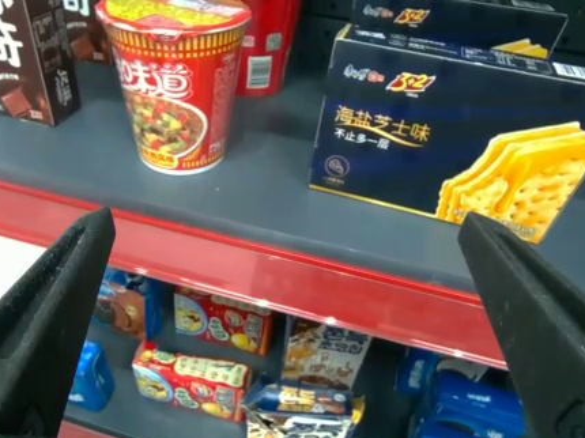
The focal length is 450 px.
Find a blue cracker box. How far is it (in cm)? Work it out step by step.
Pixel: (464, 129)
Edges: (455, 223), (489, 50)
Size in pixels = √((489 - 455)² + (223 - 50)²) = 176 px
Real size ≈ 10.7 cm
Distance = focal length · real size / size in pixels = 450 · 10.7 / 176 = 27.4 cm
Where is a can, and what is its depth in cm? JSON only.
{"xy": [268, 40], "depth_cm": 38.3}
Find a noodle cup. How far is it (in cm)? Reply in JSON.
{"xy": [174, 36], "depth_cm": 25.1}
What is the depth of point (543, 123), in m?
0.249
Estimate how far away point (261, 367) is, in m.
0.669
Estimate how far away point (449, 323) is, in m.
0.273
